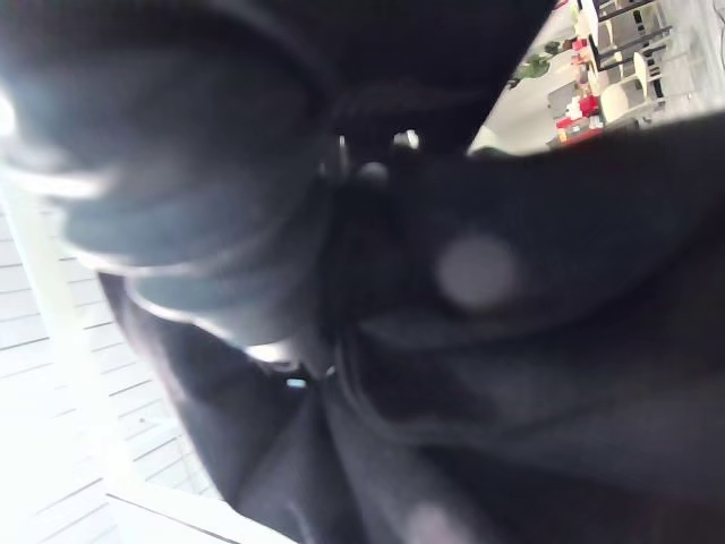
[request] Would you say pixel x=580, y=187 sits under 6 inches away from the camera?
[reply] yes
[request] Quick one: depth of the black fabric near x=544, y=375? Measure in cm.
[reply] 5.9 centimetres
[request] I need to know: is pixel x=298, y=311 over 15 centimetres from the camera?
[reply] no
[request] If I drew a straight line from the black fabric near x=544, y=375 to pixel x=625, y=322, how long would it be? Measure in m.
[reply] 0.018 metres
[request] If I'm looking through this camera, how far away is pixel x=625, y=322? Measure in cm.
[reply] 6.0 centimetres
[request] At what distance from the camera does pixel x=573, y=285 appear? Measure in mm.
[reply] 60 millimetres
